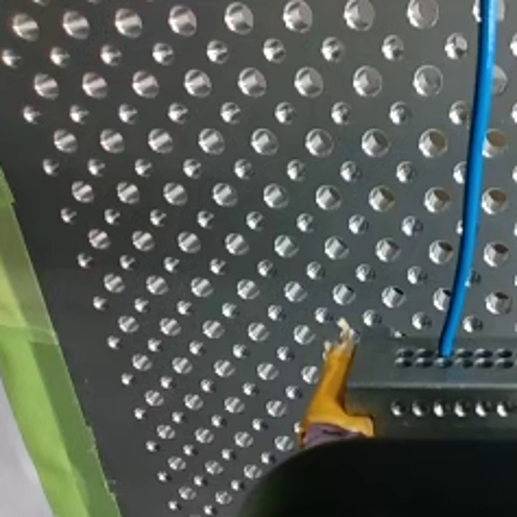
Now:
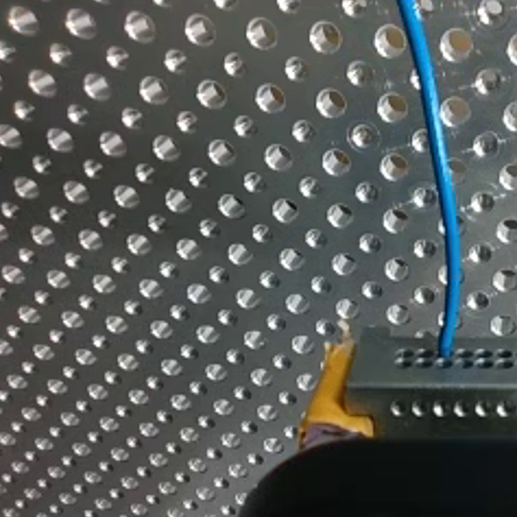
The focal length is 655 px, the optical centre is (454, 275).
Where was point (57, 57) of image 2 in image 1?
[346, 174]
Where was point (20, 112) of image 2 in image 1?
[300, 224]
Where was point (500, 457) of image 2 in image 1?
on the gripper
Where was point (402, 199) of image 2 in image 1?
out of view
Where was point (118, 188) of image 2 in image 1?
[386, 290]
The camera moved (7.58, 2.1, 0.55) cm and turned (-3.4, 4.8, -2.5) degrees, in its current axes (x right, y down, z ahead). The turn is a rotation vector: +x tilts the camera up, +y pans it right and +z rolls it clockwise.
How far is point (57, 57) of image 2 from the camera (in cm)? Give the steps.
In image 1: (346, 174)
Lens distortion: small
Without the rotation = (346, 174) rotated by (3.4, -4.8, 2.5) degrees = (293, 126)
Disparity in x = 293 − 57 = 236 px
Pixels from centre = 293 − 454 = -161 px
Depth = (focal length × move right − pixels from centre × move ahead) / disparity = (655 × 7.58 − (-161) × 0.55) / 236 = (4964.9 − (-88.55)) / 236 = 5053.45 / 236 = 21.4 cm
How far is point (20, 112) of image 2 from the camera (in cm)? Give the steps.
In image 1: (300, 224)
Lens distortion: small
Without the rotation = (300, 224) rotated by (3.4, -4.8, 2.5) degrees = (243, 175)
Disparity in x = 243 − 20 = 223 px
Pixels from centre = 243 − 454 = -211 px
Depth = (focal length × move right − pixels from centre × move ahead) / disparity = (655 × 7.58 − (-211) × 0.55) / 223 = (4964.9 − (-116.05)) / 223 = 5080.95 / 223 = 22.8 cm
